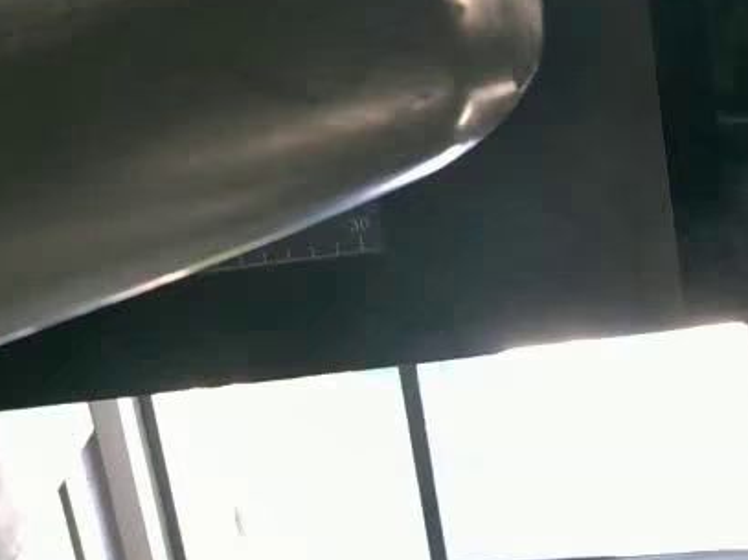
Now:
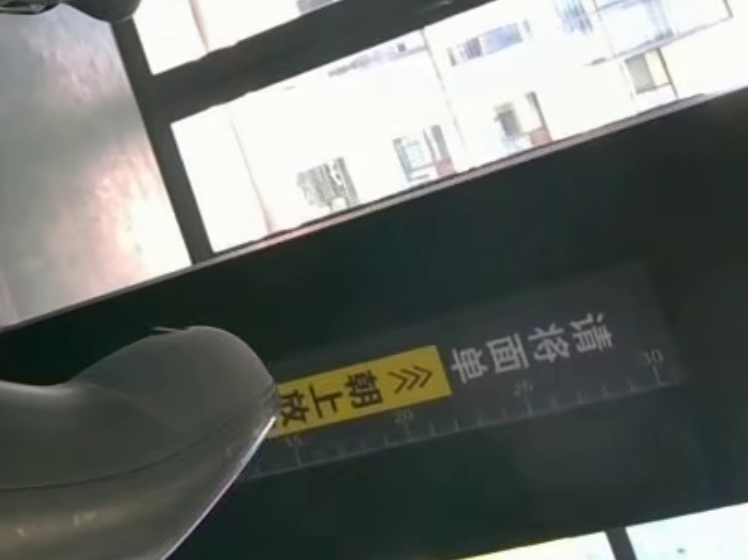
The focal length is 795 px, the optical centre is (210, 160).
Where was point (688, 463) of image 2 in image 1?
[375, 325]
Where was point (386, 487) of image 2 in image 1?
[101, 320]
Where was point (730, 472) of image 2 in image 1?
[409, 336]
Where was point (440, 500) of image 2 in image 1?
[149, 337]
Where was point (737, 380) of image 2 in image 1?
[432, 255]
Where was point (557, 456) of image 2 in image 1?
[261, 307]
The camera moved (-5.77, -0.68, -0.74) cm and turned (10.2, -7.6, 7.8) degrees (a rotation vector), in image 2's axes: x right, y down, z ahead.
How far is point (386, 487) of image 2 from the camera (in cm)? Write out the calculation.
Match in image 1: (101, 320)
Lens distortion: small
With the camera's turn undone = (101, 320) rotated by (-10.2, 7.6, -7.8) degrees = (238, 479)
Parallax in x = 238 − 386 = -148 px
Pixels from centre = 238 − 210 = 28 px
Depth = (focal length × move right − pixels from centre × move ahead) ÷ parallax = (795 × (-5.77) − 28 × (-0.74)) ÷ (-148) = (-4587.15 − (-20.72)) ÷ (-148) = -4566.43 ÷ (-148) = 30.9 cm
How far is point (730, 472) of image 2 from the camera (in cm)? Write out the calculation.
Match in image 1: (409, 336)
Lens distortion: too large to triangulate
Depth ≈ 26.8 cm
